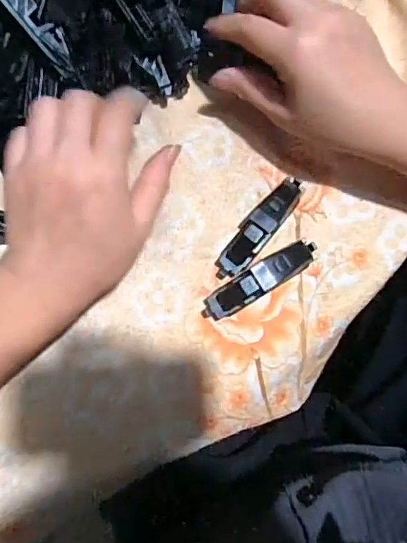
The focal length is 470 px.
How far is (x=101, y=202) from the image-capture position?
24.7 cm

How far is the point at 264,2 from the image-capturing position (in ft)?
0.845

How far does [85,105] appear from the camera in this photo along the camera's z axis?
9.78 inches

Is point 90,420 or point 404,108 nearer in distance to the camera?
point 404,108

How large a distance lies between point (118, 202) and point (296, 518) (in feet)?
0.698

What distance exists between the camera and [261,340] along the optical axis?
0.309 meters

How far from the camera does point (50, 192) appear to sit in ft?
0.800

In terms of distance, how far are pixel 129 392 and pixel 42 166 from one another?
149 mm

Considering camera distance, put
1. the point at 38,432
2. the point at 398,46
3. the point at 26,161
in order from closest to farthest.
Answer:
the point at 26,161, the point at 38,432, the point at 398,46

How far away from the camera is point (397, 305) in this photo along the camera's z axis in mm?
443

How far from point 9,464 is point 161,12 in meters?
0.298

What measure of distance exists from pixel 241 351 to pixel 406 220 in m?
0.144

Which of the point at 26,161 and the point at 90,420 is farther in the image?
the point at 90,420

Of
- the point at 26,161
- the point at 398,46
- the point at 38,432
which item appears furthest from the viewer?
the point at 398,46

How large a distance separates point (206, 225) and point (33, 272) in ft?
0.391

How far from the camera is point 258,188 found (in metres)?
0.323

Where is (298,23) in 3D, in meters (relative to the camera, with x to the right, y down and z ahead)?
(0.053, -0.138, 0.240)

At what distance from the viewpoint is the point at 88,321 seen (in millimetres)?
312

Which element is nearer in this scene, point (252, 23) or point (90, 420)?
point (252, 23)

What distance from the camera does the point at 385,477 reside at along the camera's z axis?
1.008 ft

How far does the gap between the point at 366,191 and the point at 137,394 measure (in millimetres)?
204

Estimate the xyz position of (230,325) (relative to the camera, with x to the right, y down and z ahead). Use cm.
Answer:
(1.8, 3.3, 31.1)

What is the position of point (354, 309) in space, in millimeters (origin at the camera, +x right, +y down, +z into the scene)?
(99, 23, 312)
